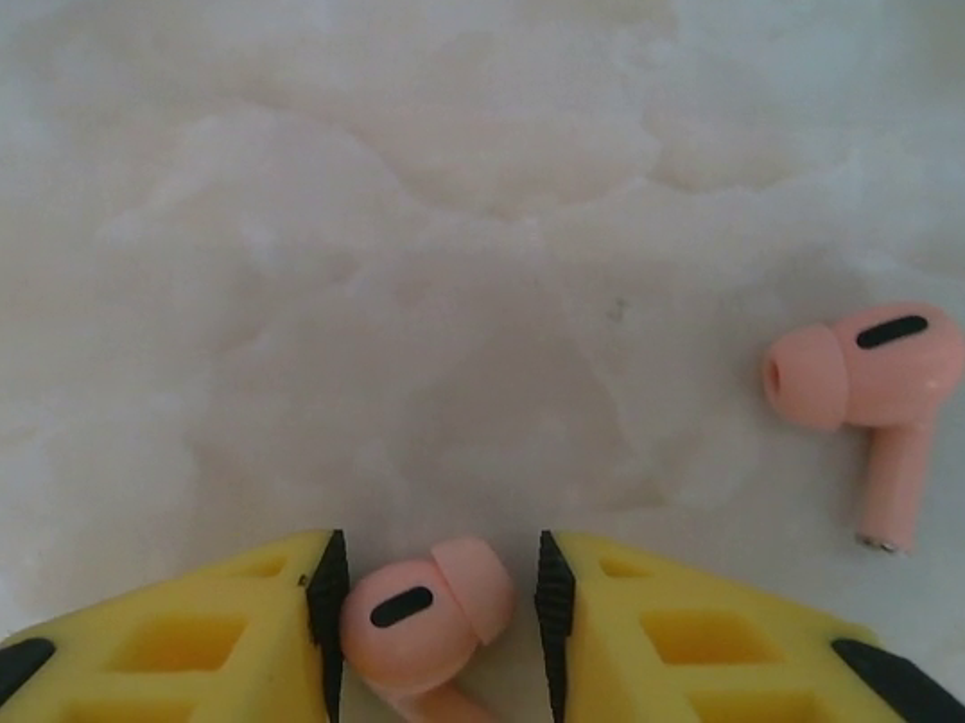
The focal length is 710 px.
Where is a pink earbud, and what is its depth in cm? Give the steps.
Location: (418, 616)
Edge pixels: (341, 630), (503, 630)
Span in the image = 503 − 341 = 162 px
Real span ≈ 2.0 cm
Depth = focal length × real span / span in the image = 710 × 2.0 / 162 = 8.8 cm
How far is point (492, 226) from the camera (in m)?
0.098
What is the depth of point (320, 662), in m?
0.083
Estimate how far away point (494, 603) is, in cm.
8.5
